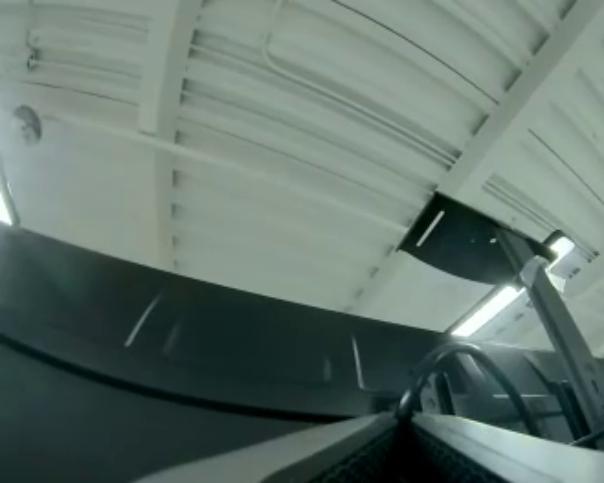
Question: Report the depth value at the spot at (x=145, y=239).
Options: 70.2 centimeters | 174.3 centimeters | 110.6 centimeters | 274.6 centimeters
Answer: 174.3 centimeters

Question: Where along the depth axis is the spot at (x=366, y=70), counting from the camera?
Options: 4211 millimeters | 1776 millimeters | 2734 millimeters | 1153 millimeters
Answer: 1153 millimeters

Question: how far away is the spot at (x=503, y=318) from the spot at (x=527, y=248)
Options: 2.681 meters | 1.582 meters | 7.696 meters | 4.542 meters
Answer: 2.681 meters

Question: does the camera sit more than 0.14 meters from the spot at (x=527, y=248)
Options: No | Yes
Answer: Yes

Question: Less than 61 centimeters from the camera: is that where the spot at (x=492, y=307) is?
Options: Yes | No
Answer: No

